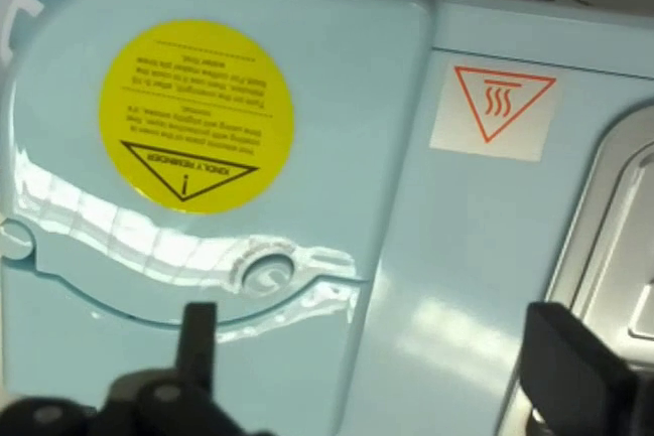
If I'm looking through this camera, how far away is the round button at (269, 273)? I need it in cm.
Close to 26.4 centimetres.
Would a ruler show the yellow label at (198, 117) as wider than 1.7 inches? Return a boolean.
True
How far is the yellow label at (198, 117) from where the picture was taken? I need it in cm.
Depth: 24.2 centimetres.
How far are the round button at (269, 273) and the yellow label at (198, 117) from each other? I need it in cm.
The distance is about 6.1 centimetres.
